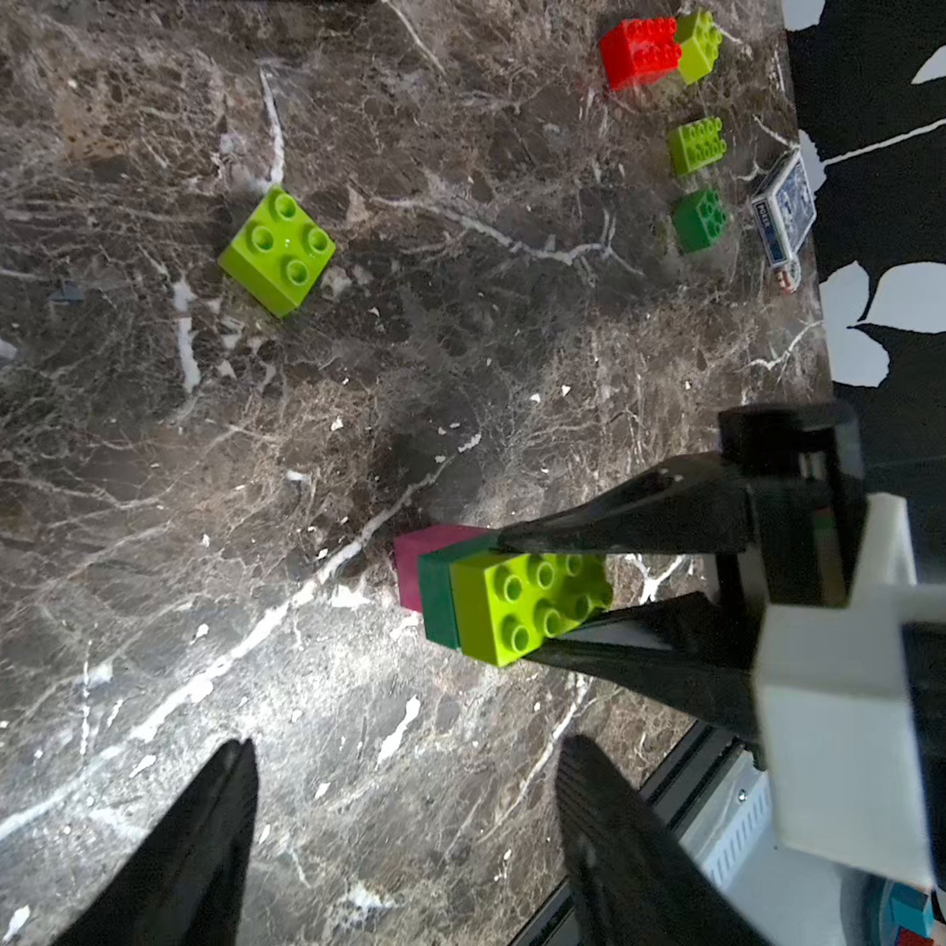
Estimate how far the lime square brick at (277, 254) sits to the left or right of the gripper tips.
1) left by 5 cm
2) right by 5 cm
1)

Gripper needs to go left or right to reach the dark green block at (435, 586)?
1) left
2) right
2)

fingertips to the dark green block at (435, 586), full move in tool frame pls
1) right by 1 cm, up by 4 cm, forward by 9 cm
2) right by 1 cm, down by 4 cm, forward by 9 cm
2)

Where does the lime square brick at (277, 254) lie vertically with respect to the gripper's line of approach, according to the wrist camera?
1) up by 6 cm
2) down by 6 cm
1)

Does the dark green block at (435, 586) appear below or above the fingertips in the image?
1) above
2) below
1)

